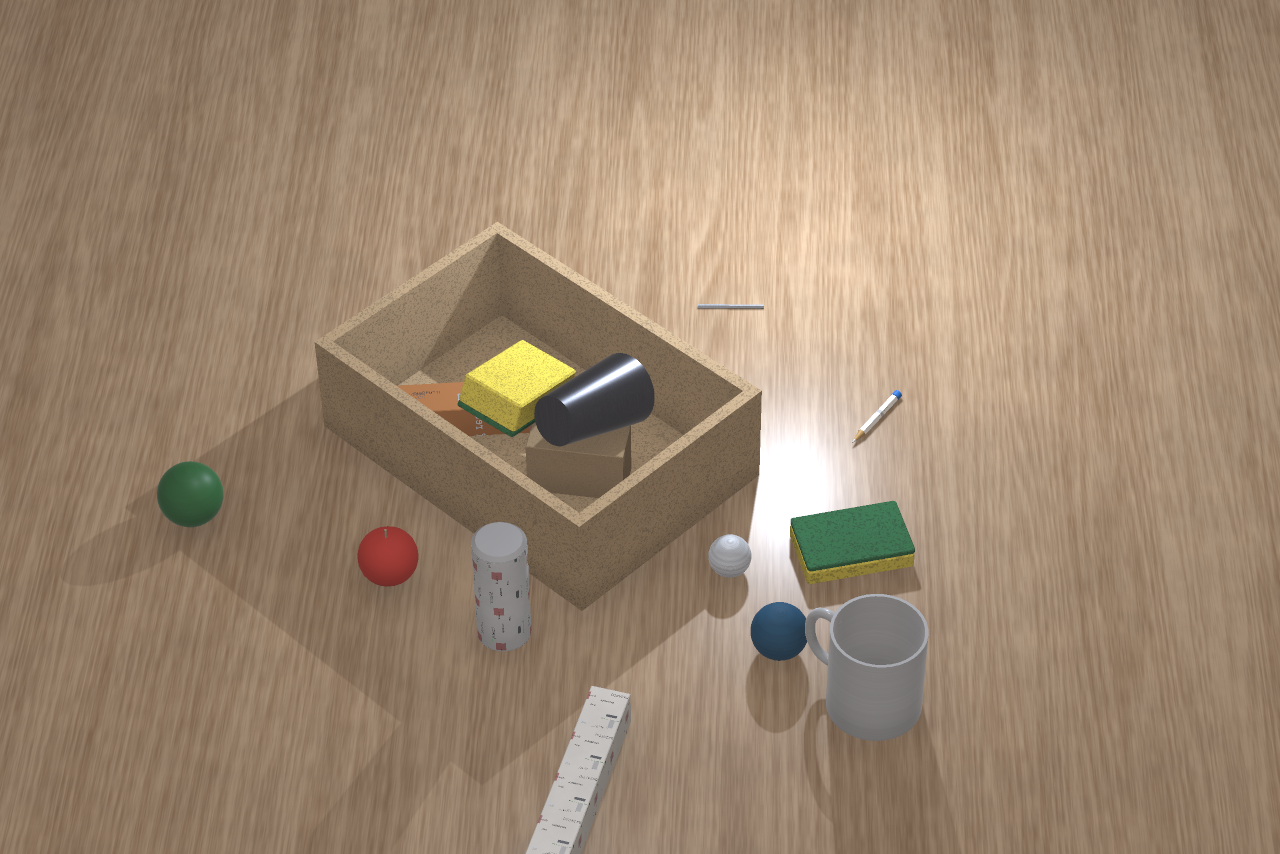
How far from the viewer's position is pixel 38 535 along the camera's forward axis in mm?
2997

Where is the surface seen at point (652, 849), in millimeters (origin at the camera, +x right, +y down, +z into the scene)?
(11, 386, 2707)

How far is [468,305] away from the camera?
317.0 centimetres

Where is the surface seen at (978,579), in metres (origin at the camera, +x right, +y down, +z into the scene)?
(0.336, 0.151, 2.944)

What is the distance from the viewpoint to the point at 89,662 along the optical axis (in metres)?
2.875

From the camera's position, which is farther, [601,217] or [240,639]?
[601,217]

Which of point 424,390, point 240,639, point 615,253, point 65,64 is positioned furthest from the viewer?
point 65,64

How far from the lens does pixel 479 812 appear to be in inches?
107.84

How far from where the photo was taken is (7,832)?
8.946ft

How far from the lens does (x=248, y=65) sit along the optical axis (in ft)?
11.652

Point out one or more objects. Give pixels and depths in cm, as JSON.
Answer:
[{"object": "ball", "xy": [729, 556], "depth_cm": 291.8}]

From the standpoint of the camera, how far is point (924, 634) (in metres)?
2.763

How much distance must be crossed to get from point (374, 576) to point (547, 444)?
8.87 inches

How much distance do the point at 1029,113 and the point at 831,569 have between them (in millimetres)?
791

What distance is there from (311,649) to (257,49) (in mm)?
973

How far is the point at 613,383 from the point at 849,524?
0.275 metres

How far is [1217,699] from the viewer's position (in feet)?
9.284

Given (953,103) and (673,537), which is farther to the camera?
(953,103)
